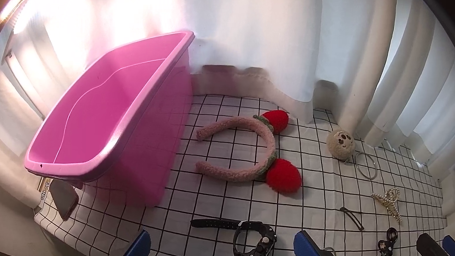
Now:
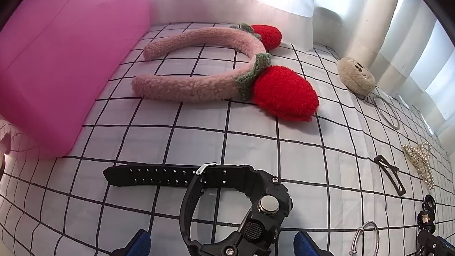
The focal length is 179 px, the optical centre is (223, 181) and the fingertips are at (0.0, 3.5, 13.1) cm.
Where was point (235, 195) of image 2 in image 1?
[254, 233]
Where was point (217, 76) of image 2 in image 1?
[247, 169]
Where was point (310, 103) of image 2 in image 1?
[296, 184]
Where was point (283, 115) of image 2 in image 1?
[281, 191]
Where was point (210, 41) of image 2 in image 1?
[240, 125]
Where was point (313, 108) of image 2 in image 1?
[298, 186]
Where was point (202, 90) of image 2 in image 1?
[239, 178]
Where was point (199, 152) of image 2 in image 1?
[237, 211]
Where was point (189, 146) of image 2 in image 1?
[232, 208]
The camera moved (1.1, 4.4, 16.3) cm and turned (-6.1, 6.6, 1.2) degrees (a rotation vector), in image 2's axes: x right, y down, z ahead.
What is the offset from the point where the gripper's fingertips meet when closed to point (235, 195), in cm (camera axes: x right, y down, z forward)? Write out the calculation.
Match in image 1: (254, 233)
Lens distortion: too large to triangulate
Depth by eye ~ 13.6 cm
Right of the camera = (x - centre x) * depth / focal length = (235 - 223) * 13.6 / 179 = 0.9 cm
Down from the camera = (y - centre y) * depth / focal length = (195 - 181) * 13.6 / 179 = 1.1 cm
From the fingertips = (right, down, depth) - fingertips = (0.9, 1.1, 13.6) - (0.0, 3.5, 13.1) = (0.9, -2.4, 0.5) cm
Would the fingertips close on that exact spot? no
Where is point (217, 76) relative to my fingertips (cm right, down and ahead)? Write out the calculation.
Match in image 1: (247, 169)
Lens distortion: too large to triangulate
Depth by eye ~ 14.2 cm
Right of the camera ~ -0.5 cm
Down from the camera ~ -9.6 cm
From the fingertips = (right, down, depth) - fingertips = (-0.5, -9.6, 14.2) - (0.0, 3.5, 13.1) = (-0.5, -13.1, 1.1) cm
Would the fingertips close on that exact spot? no
